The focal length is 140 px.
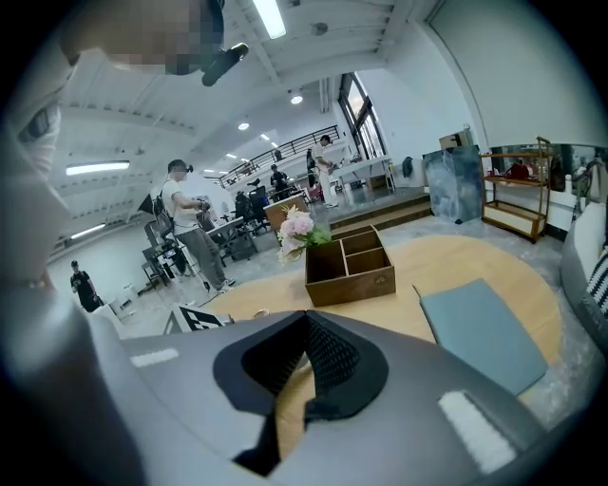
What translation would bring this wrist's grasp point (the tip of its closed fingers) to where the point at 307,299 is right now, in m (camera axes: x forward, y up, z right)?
(0.248, -0.096, 0.010)

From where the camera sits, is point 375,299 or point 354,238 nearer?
point 375,299

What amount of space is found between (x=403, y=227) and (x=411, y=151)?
158.6 cm

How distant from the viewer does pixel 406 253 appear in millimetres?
370

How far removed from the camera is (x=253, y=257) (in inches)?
97.05

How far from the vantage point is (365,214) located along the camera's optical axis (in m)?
1.917

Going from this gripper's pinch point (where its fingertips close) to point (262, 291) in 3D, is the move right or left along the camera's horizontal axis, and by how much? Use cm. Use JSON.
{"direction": "left", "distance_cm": 13.8}

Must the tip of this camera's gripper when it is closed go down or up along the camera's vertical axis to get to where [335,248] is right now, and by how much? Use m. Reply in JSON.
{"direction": "up", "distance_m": 0.036}

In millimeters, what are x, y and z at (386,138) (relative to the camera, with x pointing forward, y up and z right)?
(2438, 2213, 1709)

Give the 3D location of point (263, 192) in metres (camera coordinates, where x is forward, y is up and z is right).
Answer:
(2.876, 1.045, -0.892)

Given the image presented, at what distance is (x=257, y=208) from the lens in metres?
2.917

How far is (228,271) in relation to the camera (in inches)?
87.92

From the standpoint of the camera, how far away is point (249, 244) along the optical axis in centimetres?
264.2

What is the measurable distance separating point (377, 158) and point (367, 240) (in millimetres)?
2656

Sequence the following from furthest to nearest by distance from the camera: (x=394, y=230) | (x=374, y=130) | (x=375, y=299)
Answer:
(x=374, y=130) > (x=394, y=230) > (x=375, y=299)

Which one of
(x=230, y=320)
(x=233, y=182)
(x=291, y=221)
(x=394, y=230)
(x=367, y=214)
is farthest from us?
(x=233, y=182)

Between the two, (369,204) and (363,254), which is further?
(369,204)

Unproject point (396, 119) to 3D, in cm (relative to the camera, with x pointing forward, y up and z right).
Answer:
(184.1, 219.4, 161.8)

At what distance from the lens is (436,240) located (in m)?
0.357

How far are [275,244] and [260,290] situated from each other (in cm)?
217.4

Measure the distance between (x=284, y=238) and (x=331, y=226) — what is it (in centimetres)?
176.0

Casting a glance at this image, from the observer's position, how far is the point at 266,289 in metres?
0.458

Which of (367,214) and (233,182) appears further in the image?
(233,182)

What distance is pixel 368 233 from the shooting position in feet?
1.115

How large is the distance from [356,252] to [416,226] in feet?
5.092

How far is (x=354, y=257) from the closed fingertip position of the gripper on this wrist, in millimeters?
236

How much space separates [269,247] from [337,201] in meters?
1.752
